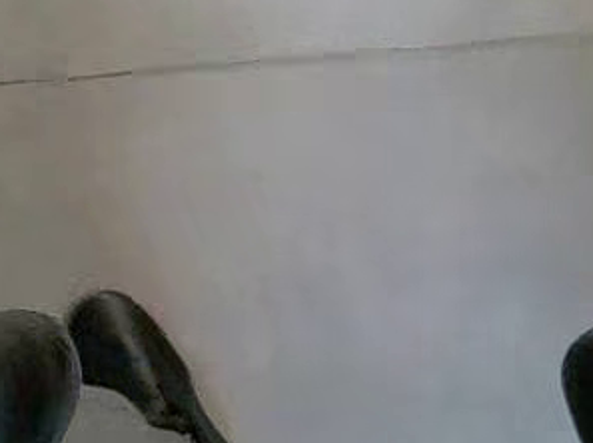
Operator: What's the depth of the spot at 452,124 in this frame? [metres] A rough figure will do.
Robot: 0.62 meters
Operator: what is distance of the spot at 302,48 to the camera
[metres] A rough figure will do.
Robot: 0.62 meters
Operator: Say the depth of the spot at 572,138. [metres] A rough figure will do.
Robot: 0.63 meters
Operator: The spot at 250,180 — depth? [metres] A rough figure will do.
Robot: 0.62 meters
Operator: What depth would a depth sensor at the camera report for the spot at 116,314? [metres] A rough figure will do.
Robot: 0.60 meters
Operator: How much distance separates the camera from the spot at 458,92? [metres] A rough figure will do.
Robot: 0.63 meters
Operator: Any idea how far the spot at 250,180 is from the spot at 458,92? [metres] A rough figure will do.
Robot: 0.17 meters
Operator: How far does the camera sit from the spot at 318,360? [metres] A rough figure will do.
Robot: 0.62 meters
